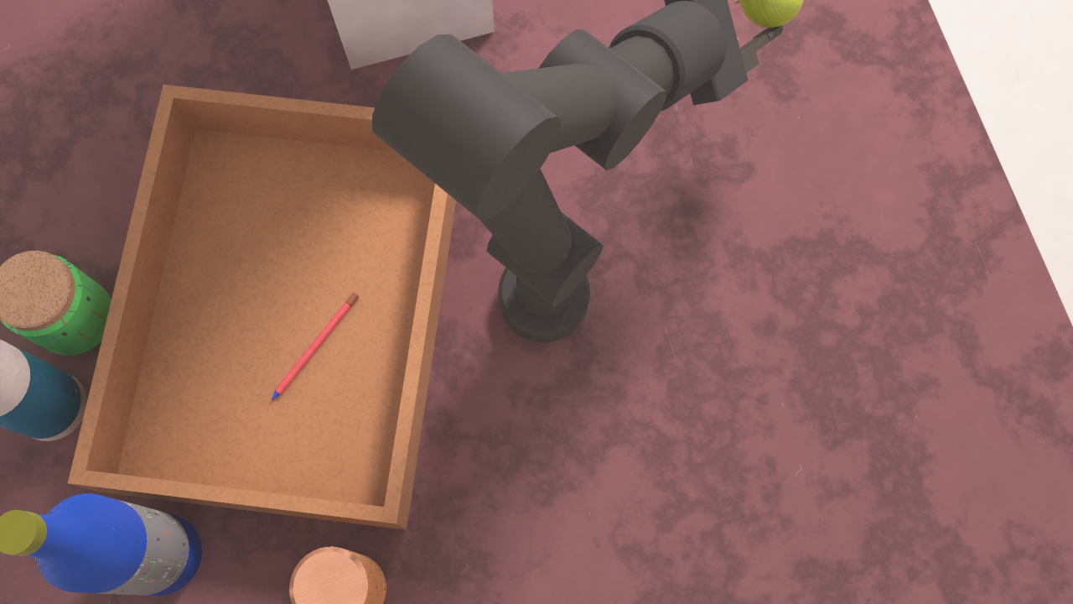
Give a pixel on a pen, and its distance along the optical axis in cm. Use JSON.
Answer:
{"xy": [315, 345], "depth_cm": 106.8}

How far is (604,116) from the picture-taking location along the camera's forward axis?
2.343 feet

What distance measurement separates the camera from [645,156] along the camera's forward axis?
113.5 cm

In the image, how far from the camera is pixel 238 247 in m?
1.10

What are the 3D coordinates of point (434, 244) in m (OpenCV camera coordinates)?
(-0.098, -0.055, 1.029)

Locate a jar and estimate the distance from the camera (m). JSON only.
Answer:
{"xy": [52, 303], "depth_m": 0.982}

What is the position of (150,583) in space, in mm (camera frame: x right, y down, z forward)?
(-333, 242, 924)

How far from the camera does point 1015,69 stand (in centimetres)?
205.8

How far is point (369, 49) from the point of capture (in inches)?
44.70

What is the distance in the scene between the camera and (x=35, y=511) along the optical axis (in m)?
1.03

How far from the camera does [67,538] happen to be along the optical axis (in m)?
0.78

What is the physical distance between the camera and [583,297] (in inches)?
41.57

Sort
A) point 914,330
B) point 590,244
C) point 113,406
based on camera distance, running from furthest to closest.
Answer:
1. point 914,330
2. point 113,406
3. point 590,244

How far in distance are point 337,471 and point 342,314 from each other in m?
0.16

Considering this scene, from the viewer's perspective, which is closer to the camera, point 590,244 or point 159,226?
point 590,244

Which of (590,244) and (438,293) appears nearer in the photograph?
(590,244)

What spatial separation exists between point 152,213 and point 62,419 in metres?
0.21

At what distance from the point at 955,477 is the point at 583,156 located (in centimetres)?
49.1
